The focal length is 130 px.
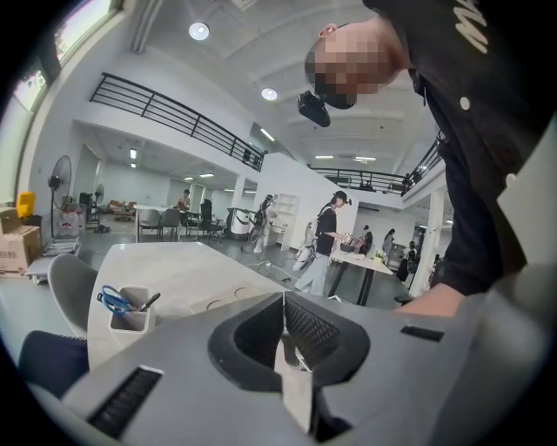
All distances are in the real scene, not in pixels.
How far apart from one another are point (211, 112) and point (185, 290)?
4988mm

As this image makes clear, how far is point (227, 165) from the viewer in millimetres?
3977

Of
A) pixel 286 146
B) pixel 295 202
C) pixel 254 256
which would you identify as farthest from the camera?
pixel 286 146

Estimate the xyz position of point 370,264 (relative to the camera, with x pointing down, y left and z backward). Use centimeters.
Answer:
(45.8, -103.7, -132.1)

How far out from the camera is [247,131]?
176.89 inches

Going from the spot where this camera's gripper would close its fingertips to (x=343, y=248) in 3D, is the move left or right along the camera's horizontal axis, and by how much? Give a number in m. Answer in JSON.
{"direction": "right", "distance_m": 1.719}

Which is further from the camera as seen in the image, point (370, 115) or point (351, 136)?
point (351, 136)

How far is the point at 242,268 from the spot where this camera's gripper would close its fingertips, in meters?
0.669

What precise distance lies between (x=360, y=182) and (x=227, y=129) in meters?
5.574

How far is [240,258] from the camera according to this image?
279.1 centimetres

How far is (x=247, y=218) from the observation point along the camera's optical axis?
14.145ft

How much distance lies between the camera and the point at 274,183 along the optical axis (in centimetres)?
475.6

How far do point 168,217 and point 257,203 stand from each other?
10.844 feet

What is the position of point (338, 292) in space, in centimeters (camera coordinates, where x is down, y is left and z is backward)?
(130.9, -112.7, -226.9)

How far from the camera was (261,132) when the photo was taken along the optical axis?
20.875 feet

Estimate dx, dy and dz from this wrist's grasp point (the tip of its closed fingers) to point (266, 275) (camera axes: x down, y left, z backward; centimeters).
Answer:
(85.9, 26.1, -215.1)

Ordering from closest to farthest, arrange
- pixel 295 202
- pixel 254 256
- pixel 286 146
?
pixel 254 256 < pixel 295 202 < pixel 286 146

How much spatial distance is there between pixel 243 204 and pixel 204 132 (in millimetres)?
5114

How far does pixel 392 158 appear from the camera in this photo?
5.223 m

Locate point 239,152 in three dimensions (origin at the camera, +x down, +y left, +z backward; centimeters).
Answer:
(-277.5, 157.9, -456.0)

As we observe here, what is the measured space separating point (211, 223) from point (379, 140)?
7.704 metres

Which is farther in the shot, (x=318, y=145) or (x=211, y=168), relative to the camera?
(x=318, y=145)

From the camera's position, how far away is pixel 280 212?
456.2 centimetres

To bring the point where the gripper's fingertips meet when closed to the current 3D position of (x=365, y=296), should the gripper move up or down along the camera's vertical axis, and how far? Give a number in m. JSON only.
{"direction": "down", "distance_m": 0.827}

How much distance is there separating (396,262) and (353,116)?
20.939ft

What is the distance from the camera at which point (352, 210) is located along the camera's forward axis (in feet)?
11.582
